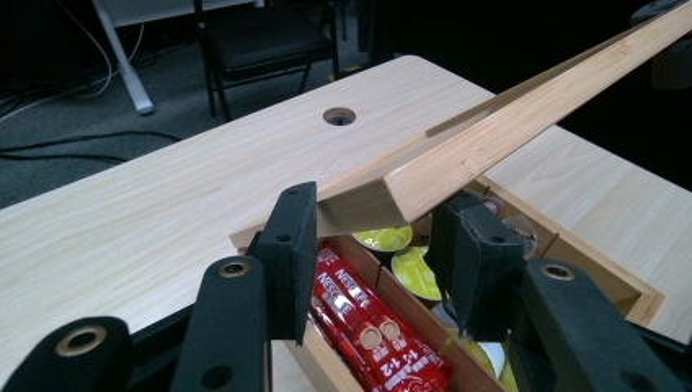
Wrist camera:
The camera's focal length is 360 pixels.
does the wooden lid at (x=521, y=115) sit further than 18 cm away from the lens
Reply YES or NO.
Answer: NO
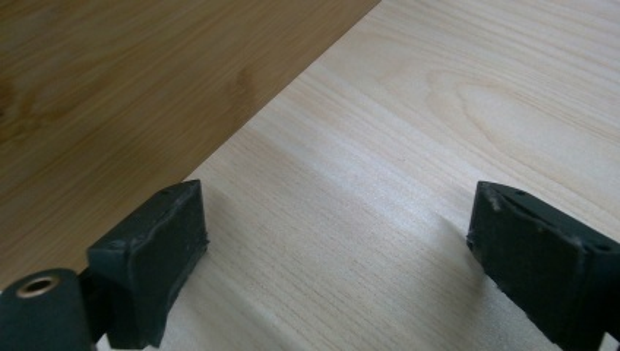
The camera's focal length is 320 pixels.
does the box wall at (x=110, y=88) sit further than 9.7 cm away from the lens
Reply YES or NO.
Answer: NO
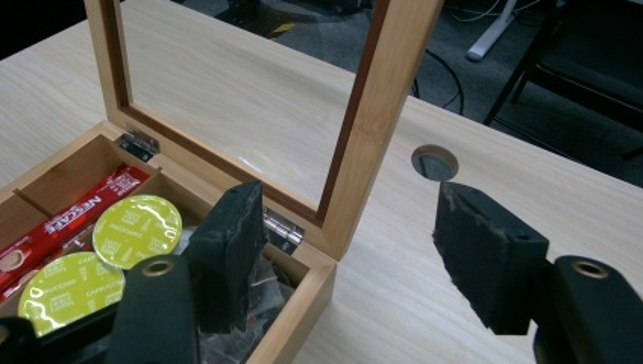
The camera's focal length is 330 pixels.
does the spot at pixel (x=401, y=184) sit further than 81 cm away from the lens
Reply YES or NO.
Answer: NO
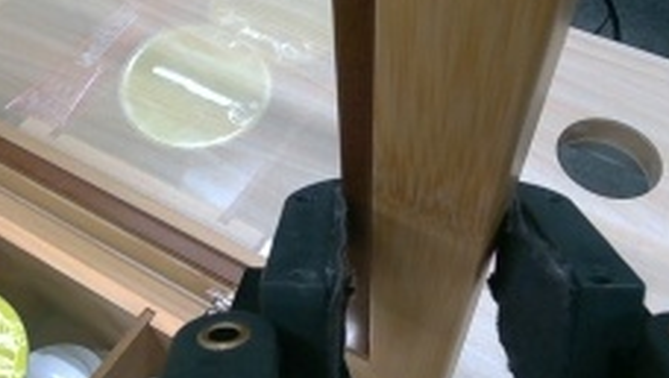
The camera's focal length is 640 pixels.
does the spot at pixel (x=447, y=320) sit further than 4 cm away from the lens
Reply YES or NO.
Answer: YES
